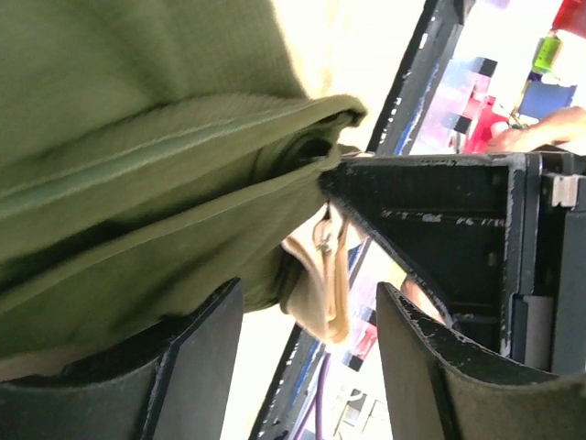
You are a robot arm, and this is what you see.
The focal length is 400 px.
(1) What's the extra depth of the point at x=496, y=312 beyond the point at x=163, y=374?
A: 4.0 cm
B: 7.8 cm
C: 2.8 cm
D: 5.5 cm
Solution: D
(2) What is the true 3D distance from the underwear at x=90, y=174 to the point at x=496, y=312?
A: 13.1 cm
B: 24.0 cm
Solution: A
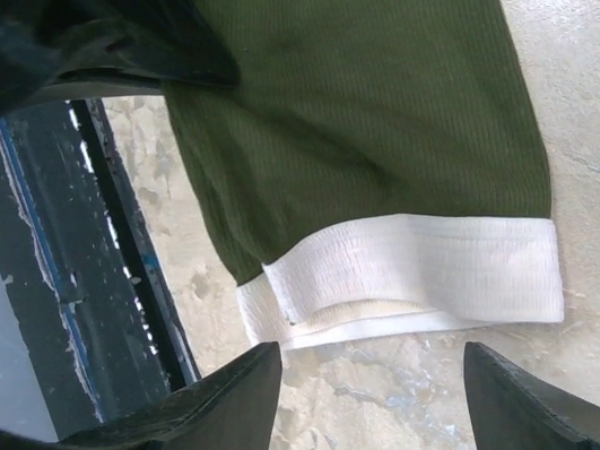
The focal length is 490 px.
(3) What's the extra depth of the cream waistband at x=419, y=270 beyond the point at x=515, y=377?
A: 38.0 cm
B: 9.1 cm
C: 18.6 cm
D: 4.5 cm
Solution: B
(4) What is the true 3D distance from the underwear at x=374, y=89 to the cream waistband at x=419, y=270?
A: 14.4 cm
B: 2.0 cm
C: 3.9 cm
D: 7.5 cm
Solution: D
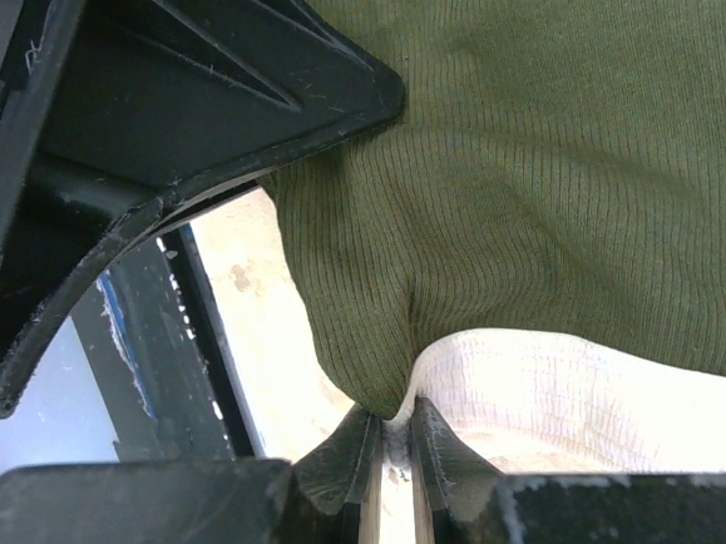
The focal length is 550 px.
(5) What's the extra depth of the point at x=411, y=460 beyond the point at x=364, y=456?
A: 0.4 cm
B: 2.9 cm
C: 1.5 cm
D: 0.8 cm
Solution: B
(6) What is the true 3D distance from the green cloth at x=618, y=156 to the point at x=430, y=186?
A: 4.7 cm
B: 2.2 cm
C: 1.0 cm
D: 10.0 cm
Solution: A
